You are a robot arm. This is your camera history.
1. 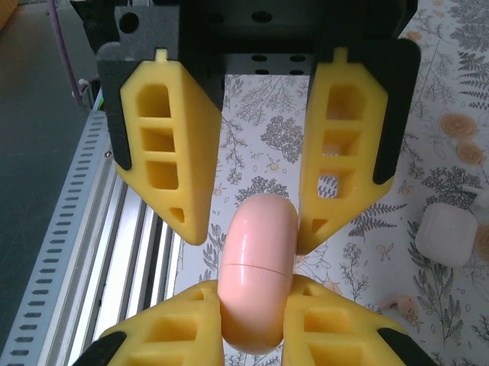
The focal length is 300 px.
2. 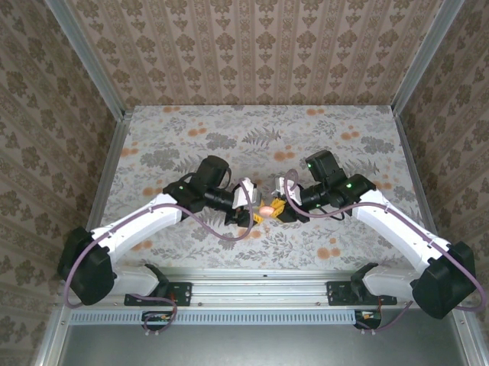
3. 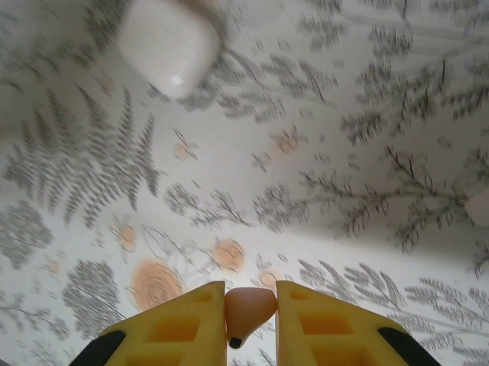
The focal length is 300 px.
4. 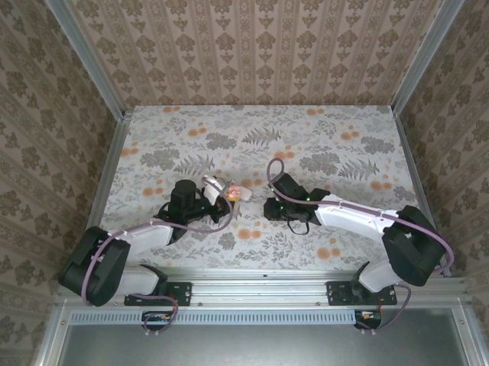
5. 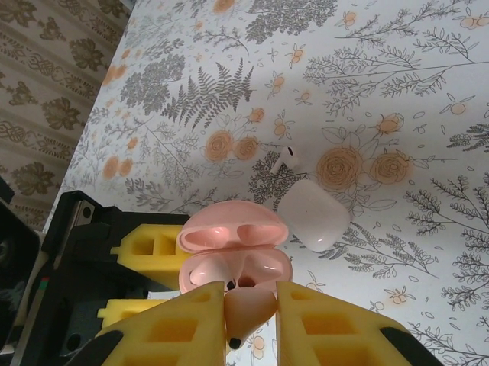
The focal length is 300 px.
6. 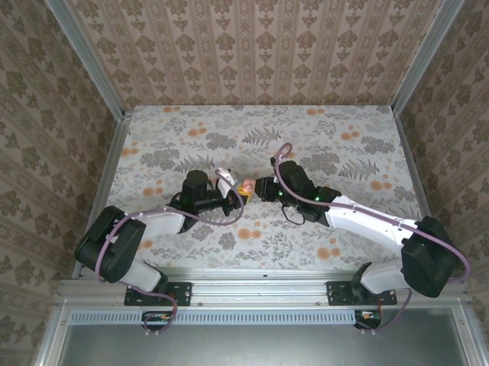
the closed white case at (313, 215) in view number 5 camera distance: 9 in.
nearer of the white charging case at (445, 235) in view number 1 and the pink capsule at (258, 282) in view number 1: The pink capsule.
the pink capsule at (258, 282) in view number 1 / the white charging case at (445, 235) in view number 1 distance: 10 in.
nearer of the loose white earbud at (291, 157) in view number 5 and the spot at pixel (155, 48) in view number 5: The loose white earbud at (291, 157) in view number 5.
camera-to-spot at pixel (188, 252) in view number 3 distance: 7 in.
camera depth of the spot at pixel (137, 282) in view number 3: 8 in.
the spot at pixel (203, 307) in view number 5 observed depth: 3 in.
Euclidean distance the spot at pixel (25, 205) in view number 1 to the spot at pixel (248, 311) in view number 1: 16 in.
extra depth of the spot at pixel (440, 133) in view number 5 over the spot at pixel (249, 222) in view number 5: 4 in.
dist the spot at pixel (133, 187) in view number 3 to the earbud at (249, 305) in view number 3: 5 in.
